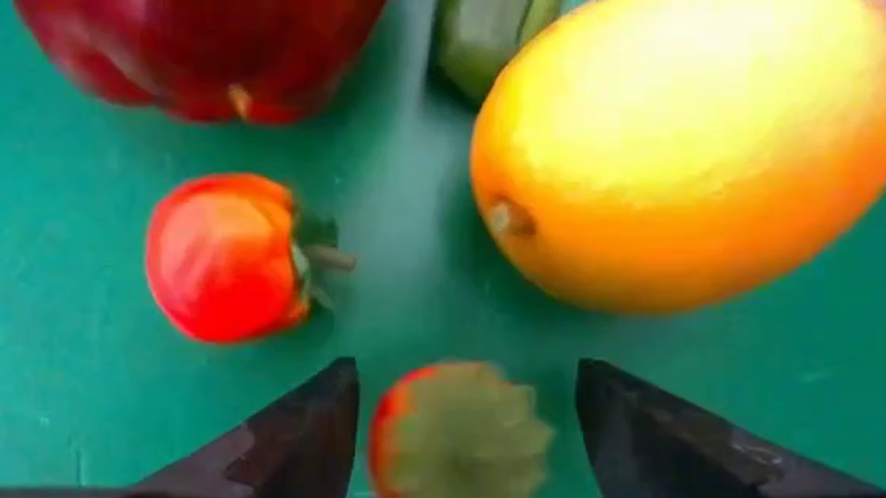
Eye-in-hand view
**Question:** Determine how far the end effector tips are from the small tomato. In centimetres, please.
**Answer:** 2.2 cm

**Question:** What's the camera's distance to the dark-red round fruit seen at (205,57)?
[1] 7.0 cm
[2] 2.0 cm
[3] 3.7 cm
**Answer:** [1] 7.0 cm

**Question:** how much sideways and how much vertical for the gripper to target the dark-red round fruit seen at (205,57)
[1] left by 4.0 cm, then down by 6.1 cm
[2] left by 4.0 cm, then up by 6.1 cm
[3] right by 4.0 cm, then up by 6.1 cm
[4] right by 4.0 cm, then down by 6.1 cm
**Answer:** [2] left by 4.0 cm, then up by 6.1 cm

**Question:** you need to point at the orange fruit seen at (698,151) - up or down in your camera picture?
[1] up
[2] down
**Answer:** [1] up

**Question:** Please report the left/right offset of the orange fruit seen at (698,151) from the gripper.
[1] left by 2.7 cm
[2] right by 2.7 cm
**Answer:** [2] right by 2.7 cm

